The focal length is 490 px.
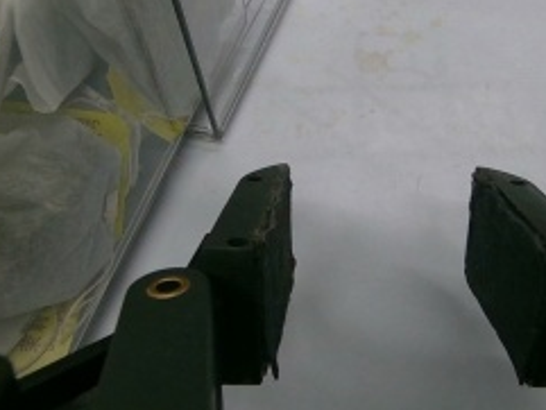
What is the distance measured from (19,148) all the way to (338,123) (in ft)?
0.27

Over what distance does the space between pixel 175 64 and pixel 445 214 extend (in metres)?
0.08

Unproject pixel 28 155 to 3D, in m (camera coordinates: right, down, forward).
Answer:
(-0.044, -0.009, 0.096)

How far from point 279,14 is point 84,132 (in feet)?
0.32

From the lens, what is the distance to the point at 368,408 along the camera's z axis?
102mm

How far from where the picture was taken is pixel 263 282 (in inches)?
2.95

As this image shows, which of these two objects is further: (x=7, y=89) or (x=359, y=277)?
(x=359, y=277)

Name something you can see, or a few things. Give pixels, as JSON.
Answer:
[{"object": "box wall", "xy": [191, 21]}]

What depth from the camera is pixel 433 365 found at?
0.10 m

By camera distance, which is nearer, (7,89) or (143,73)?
(7,89)

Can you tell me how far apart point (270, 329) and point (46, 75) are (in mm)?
61

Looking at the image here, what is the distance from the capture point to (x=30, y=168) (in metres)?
0.10

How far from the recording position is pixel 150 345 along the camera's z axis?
6.2 centimetres

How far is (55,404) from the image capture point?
0.07 m

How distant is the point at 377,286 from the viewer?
4.57 inches

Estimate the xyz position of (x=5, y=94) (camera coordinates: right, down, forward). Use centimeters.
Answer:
(-4.5, -1.9, 9.0)

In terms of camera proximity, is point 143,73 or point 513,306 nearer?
point 513,306

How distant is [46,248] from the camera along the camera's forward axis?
10.1 centimetres
